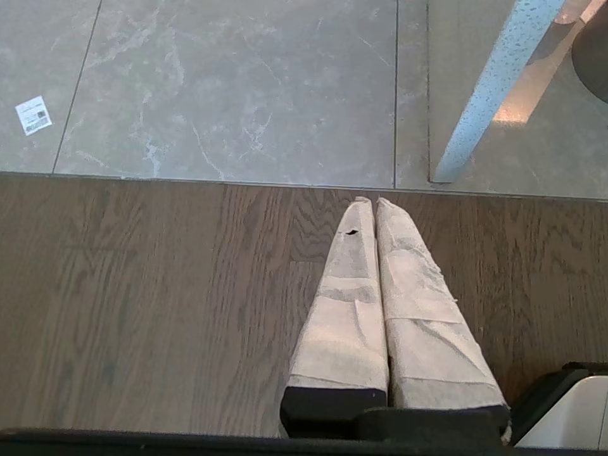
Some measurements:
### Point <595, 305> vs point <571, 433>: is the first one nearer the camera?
nope

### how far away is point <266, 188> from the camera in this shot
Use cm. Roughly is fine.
76cm

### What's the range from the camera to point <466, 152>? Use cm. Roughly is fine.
61cm

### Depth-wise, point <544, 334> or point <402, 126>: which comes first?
point <544, 334>

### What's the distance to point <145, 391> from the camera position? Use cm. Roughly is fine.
67cm

